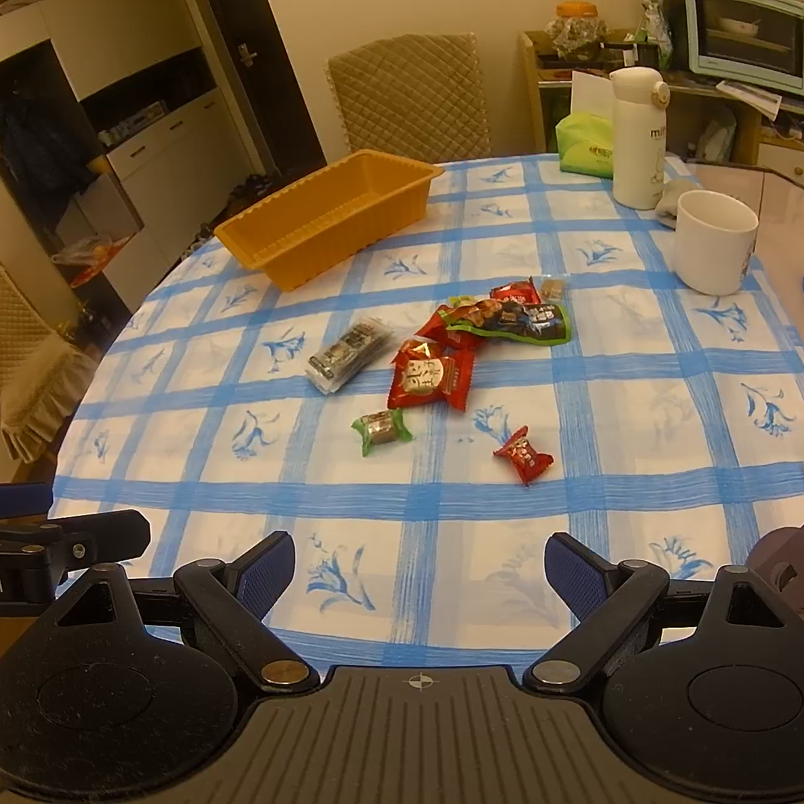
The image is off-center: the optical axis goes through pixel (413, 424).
Question: Where in 3D space is the packet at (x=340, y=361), relative to the camera? Use the camera axes x right, y down, z forward and give the answer in centimetres.
Answer: (-7.1, -5.9, 40.2)

